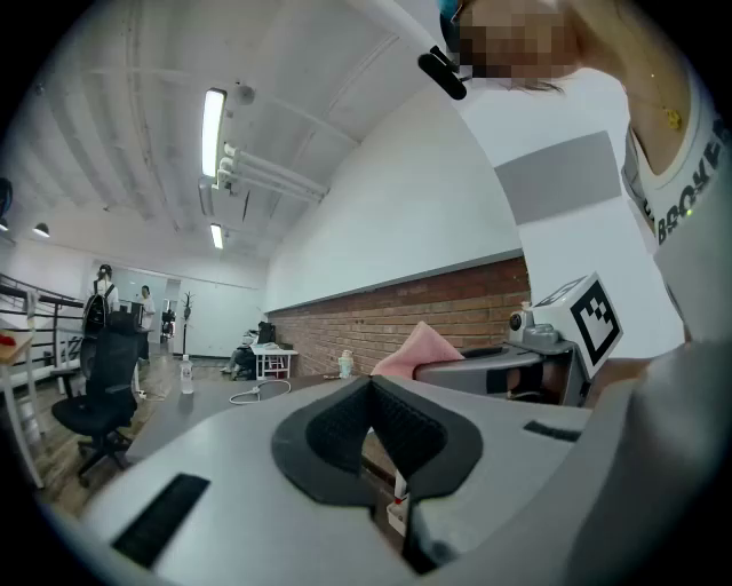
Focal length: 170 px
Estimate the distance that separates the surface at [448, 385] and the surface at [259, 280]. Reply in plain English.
The vector from the surface at [448, 385] to the surface at [259, 280] has a length of 5.94 m.
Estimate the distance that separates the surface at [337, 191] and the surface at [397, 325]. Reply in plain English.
The vector from the surface at [337, 191] to the surface at [397, 325] has a length of 1.63 m.
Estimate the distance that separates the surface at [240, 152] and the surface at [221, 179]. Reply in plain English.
The vector from the surface at [240, 152] to the surface at [221, 179] has a length of 0.57 m.
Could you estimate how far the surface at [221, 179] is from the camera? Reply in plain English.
The camera sees the surface at [221, 179] at a depth of 1.59 m.
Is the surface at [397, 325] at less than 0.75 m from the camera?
No
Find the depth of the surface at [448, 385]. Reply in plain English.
Looking through the camera, the surface at [448, 385] is about 0.12 m away.
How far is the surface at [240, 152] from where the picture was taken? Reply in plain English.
From the viewpoint of this photo, the surface at [240, 152] is 1.31 m away.
